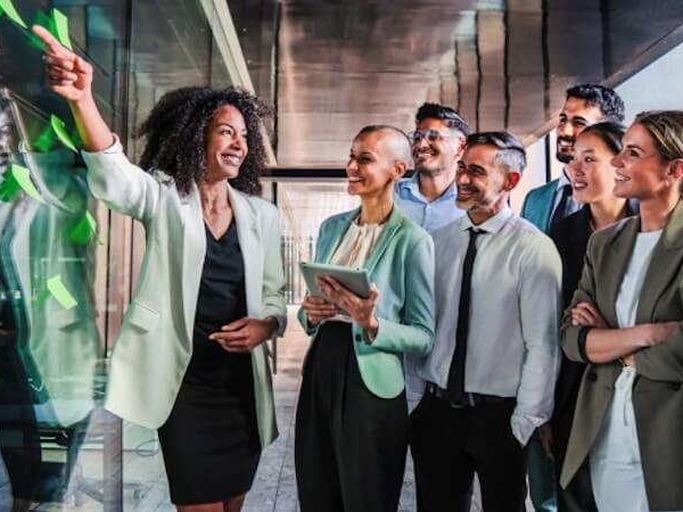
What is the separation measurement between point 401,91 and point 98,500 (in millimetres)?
4551

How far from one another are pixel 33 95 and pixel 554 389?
1990 millimetres

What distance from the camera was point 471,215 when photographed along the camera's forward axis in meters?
1.83

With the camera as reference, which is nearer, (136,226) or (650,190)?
(650,190)

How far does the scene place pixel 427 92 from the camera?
633 centimetres

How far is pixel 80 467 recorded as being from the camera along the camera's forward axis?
9.96ft

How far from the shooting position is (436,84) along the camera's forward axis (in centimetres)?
601

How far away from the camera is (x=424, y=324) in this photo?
65.2 inches

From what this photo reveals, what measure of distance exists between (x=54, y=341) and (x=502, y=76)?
15.3 feet

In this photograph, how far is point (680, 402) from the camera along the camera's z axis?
1.39 metres

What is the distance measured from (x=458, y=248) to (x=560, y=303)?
310 millimetres

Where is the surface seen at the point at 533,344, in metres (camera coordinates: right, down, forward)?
(0.49, 0.23, 1.64)

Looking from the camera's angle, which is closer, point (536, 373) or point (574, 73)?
point (536, 373)

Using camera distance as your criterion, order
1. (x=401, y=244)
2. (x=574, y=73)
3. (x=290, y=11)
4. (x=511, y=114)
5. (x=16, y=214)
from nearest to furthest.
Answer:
(x=401, y=244) → (x=16, y=214) → (x=290, y=11) → (x=574, y=73) → (x=511, y=114)

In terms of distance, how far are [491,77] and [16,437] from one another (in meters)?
4.96

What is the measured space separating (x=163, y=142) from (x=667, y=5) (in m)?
3.40

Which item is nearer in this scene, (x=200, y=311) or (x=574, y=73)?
(x=200, y=311)

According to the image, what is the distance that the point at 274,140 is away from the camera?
8596 mm

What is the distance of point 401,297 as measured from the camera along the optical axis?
1.67 m

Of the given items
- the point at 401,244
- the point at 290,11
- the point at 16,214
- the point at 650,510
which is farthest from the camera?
the point at 290,11

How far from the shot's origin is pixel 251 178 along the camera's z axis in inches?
76.8

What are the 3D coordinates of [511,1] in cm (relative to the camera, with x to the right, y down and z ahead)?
(107, -160, 403)

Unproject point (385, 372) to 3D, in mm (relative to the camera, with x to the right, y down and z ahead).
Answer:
(108, 290, 1585)
